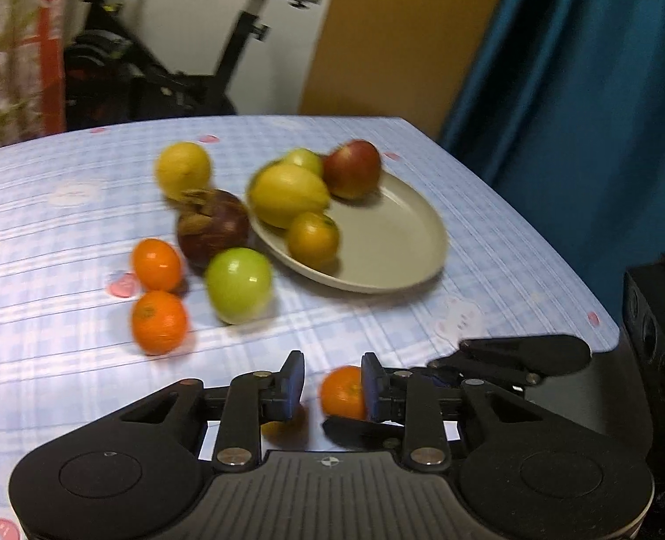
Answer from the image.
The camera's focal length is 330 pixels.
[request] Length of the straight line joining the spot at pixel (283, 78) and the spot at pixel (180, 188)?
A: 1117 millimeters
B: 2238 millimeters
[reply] A
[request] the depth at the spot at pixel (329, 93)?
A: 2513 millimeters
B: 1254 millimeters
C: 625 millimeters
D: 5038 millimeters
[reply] C
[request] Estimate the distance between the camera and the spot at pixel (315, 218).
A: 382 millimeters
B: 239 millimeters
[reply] B
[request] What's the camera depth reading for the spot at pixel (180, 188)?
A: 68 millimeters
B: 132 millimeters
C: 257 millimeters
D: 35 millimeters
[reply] C
